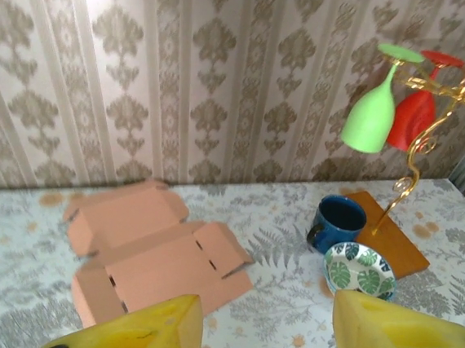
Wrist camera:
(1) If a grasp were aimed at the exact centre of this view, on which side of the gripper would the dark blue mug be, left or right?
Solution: Right.
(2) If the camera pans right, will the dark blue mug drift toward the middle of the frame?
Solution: Yes.
